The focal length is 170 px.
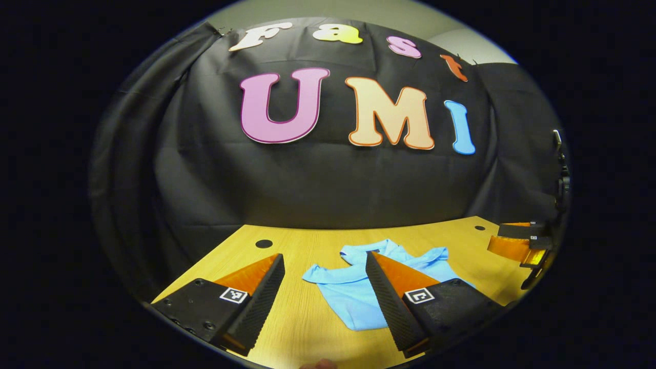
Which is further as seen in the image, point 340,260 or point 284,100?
point 284,100

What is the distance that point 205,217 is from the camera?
0.513 metres

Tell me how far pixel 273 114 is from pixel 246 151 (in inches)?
6.76

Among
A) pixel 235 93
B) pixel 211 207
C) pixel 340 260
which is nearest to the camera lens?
pixel 340 260

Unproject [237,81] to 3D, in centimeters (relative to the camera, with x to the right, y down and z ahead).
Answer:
(-34.4, -45.8, 42.1)

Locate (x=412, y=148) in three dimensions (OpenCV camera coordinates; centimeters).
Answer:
(29.3, -15.3, 49.5)

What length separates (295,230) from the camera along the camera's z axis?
54.8 centimetres

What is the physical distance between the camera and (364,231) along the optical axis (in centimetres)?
54.3

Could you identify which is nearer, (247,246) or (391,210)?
(247,246)

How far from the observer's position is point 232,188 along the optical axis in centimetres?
52.9

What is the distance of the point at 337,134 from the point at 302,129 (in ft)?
0.373

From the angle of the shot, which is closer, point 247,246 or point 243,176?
point 247,246

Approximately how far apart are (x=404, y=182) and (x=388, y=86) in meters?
0.406

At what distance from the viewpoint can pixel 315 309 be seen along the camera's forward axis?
0.664 ft

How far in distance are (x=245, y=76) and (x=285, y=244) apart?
0.693 m

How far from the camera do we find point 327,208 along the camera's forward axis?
0.548 meters

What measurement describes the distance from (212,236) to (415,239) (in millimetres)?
769

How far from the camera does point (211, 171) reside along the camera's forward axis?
1.629ft

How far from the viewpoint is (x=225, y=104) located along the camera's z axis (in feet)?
1.447

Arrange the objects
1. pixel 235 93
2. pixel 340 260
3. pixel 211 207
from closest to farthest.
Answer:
pixel 340 260 < pixel 235 93 < pixel 211 207

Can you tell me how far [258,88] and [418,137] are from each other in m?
0.601

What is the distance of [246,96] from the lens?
0.445m

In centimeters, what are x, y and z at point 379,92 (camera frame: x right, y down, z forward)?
(18.1, -37.9, 46.1)
